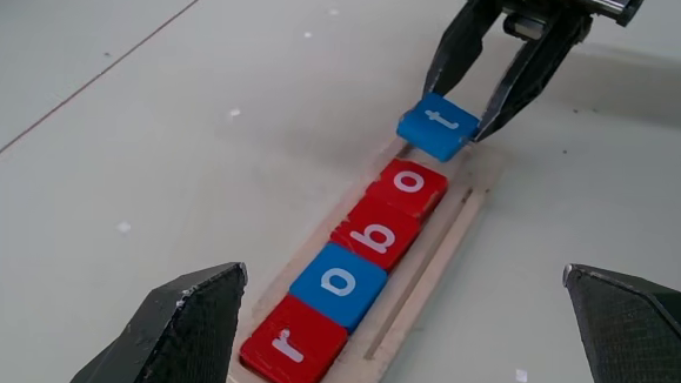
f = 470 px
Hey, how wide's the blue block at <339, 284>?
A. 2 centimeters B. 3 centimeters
B
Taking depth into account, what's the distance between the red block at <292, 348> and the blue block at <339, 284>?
3 centimeters
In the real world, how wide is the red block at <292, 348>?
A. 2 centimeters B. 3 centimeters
B
